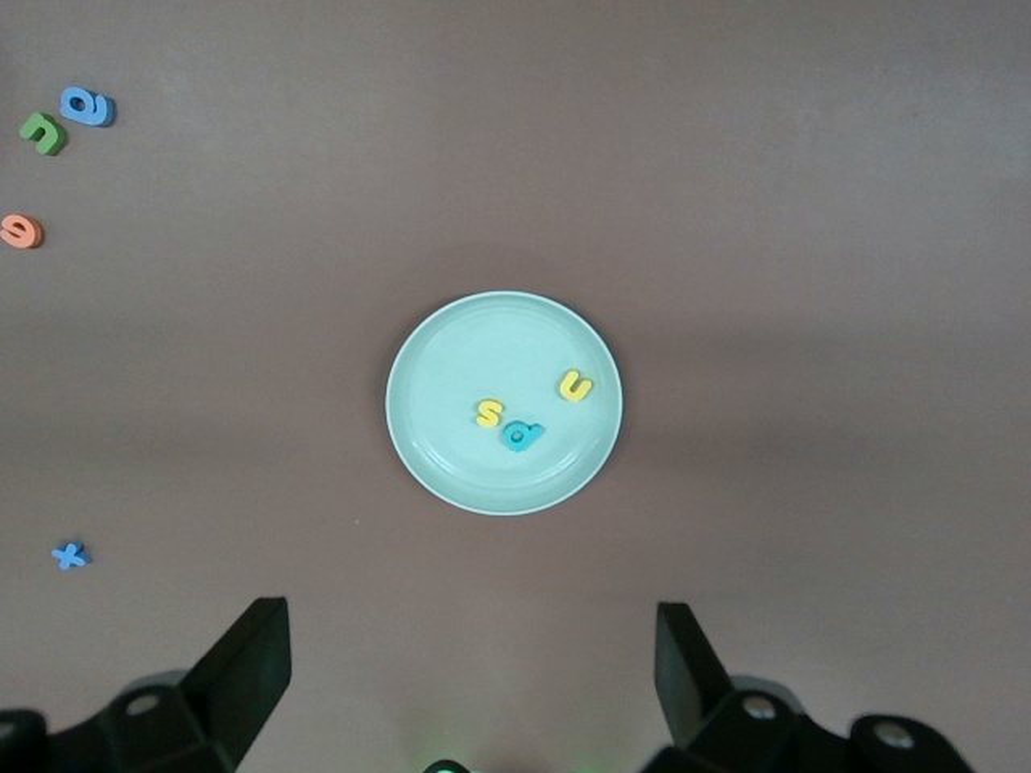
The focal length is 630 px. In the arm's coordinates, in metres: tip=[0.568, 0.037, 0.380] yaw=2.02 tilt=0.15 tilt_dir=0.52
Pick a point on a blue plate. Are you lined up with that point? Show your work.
Blue plate: at (506, 347)
Going straight down, the gripper lands at: (497, 343)
Gap right in the image ≈ 0.008 m
Gap up in the image ≈ -0.004 m
Image right, in the arm's axes = (cos(yaw), sin(yaw)) = (cos(2.02), sin(2.02)) = (-0.434, 0.901)
Image up, in the arm's axes = (-sin(yaw), cos(yaw)) = (-0.901, -0.434)
Move = gap right * image right + gap up * image up = 0.008 * (-0.434, 0.901) + (-0.004) * (-0.901, -0.434) = (0.000, 0.009) m
Target = tip + move = (0.568, 0.037) + (0.000, 0.009) = (0.568, 0.046) m
Length of the move = sqrt(0.000^2 + 0.009^2) = 0.009 m
Lined up (within 0.02 m)? 0.009 < 0.02, so yes
